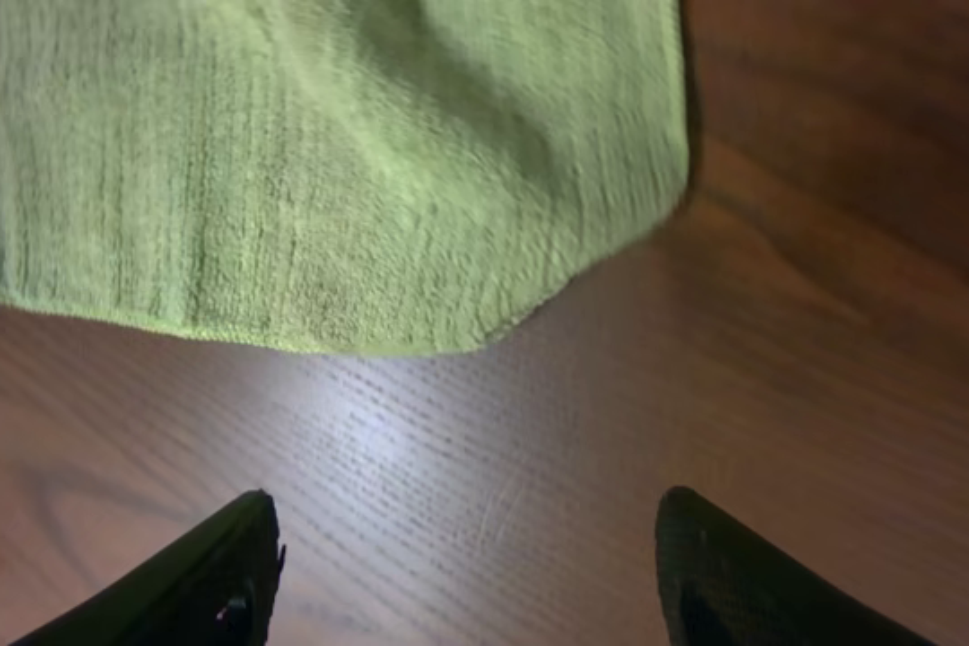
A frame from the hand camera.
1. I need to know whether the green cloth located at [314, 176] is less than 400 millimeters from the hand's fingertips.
Yes
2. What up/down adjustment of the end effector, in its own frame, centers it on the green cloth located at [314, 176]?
Up 33 millimeters
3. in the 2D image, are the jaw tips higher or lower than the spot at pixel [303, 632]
Higher
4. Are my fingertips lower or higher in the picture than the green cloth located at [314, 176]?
Lower
